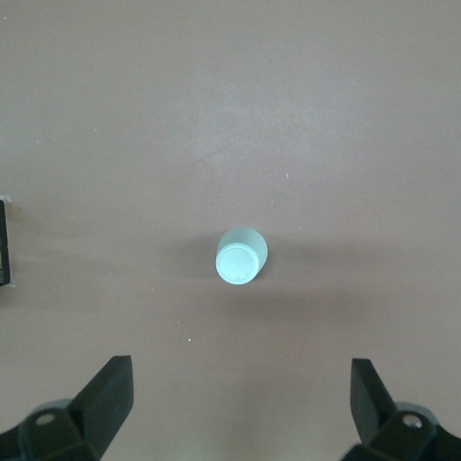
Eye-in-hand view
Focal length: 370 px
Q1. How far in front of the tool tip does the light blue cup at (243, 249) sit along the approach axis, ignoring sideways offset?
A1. About 12.5 in

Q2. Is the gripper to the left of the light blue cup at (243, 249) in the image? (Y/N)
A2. N

